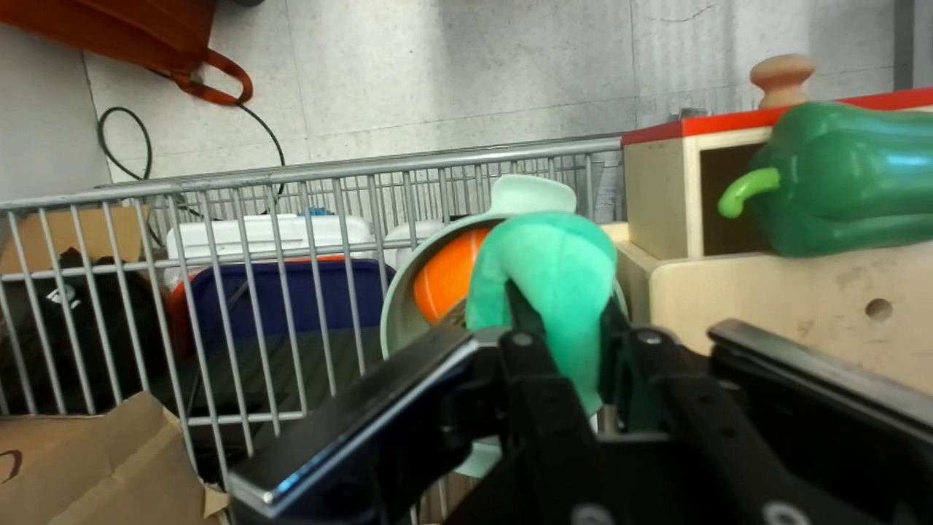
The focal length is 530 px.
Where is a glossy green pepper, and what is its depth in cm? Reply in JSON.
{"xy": [834, 187], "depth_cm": 15.6}
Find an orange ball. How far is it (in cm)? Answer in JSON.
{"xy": [442, 281], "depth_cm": 26.4}
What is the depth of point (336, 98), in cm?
97.0
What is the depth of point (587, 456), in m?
0.081
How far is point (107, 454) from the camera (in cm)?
28.6
